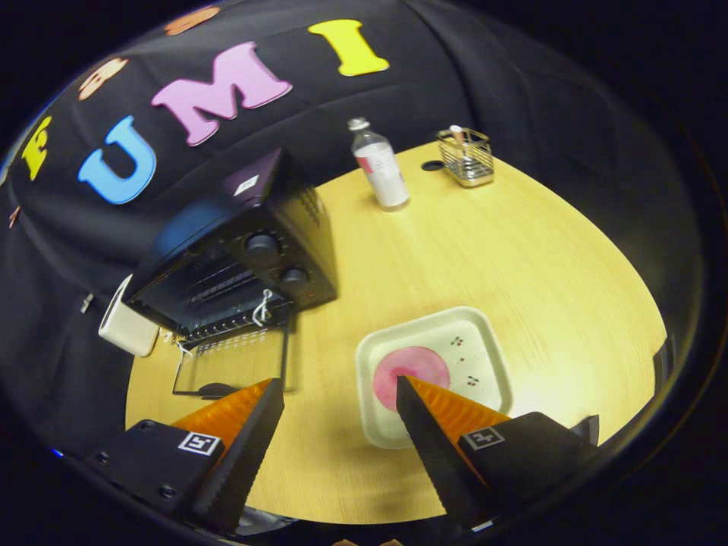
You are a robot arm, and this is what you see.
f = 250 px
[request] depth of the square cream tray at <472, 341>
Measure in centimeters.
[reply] The depth is 24.4 centimeters.
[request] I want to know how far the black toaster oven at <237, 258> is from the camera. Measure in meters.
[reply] Estimated at 0.250 meters.
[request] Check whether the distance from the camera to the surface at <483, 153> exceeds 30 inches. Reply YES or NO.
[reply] NO
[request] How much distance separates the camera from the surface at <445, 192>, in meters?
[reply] 0.424 meters.
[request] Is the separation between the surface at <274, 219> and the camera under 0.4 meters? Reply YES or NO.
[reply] YES
